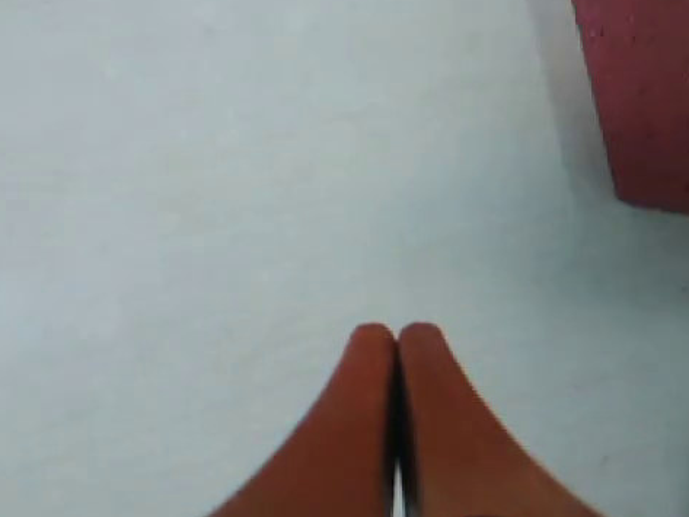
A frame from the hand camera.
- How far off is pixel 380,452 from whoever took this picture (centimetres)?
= 8.2
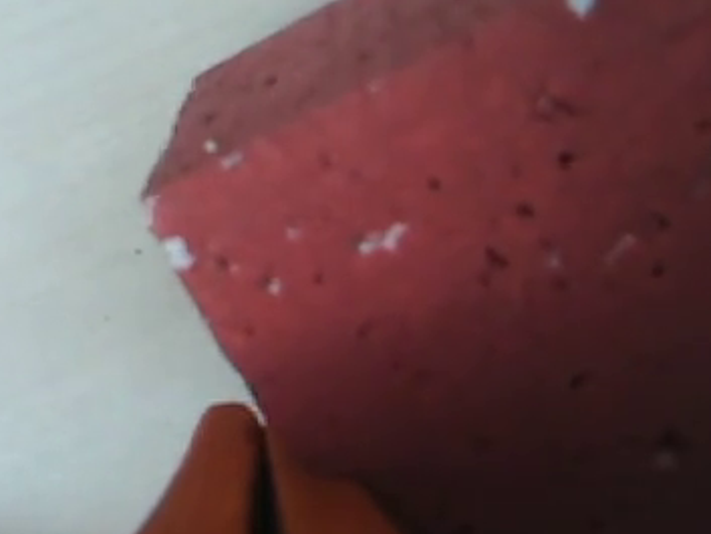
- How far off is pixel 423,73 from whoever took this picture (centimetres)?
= 8.3
